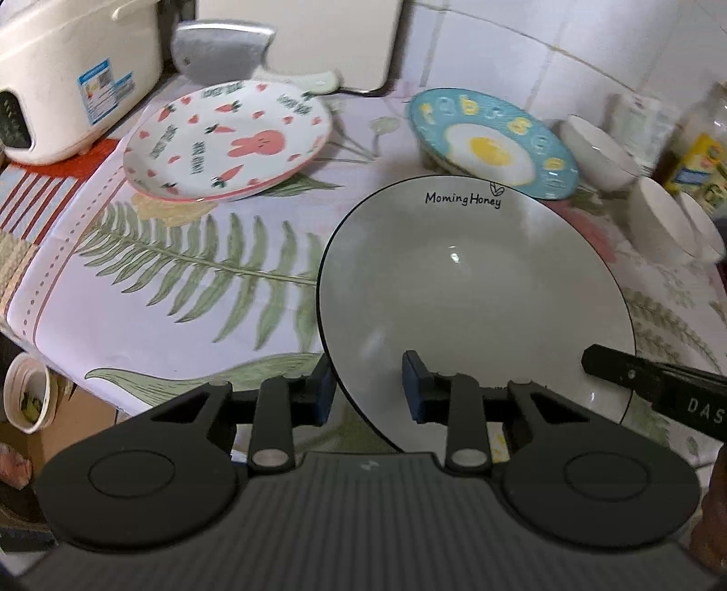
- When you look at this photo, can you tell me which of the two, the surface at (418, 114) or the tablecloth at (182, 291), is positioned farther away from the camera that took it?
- the surface at (418, 114)
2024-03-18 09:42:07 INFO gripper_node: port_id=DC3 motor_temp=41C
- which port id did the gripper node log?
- The logged port id is DC3.
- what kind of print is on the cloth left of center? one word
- Leaves
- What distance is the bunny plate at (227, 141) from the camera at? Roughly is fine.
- approximately 30 cm
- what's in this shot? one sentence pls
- A black gripper is at a large white plate on a leaf-patterned tablecloth, with two decorated plates, some white bowls and other kitchen items around it.
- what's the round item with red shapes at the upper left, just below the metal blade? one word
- Plate
